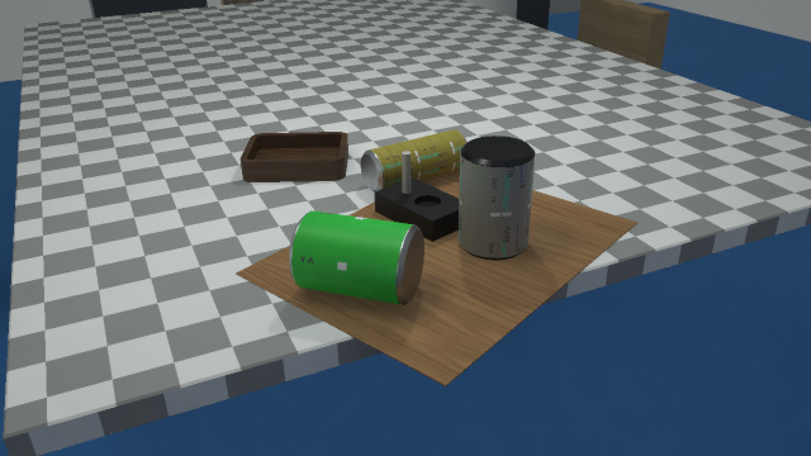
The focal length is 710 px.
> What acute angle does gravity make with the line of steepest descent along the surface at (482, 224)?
0 degrees
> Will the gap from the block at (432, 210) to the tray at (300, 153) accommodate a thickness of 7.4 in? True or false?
False
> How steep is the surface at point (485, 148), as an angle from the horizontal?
0 degrees
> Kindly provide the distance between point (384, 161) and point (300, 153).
6.8 in
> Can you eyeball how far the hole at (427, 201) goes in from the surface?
0.3 in
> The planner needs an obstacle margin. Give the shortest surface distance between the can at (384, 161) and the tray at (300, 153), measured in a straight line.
1.3 in
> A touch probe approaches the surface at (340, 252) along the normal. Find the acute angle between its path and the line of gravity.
55 degrees
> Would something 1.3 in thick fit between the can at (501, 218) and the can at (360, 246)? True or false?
True
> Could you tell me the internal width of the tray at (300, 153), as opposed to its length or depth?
3.4 in
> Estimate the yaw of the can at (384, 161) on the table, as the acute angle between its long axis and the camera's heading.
59 degrees
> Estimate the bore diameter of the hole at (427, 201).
1.2 in
